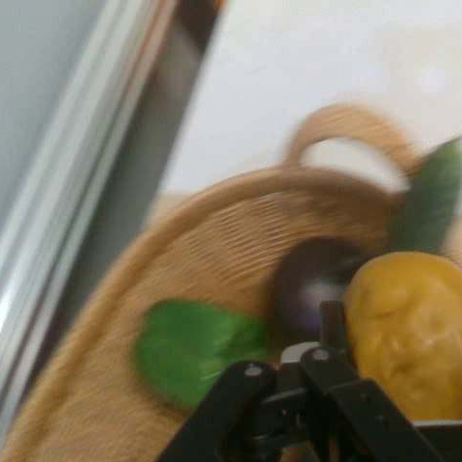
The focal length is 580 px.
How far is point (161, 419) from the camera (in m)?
0.427
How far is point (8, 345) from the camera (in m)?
0.504
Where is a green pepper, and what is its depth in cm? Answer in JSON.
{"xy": [191, 346], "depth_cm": 37.6}
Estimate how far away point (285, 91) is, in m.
0.505
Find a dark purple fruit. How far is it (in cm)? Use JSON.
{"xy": [311, 280], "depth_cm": 36.2}
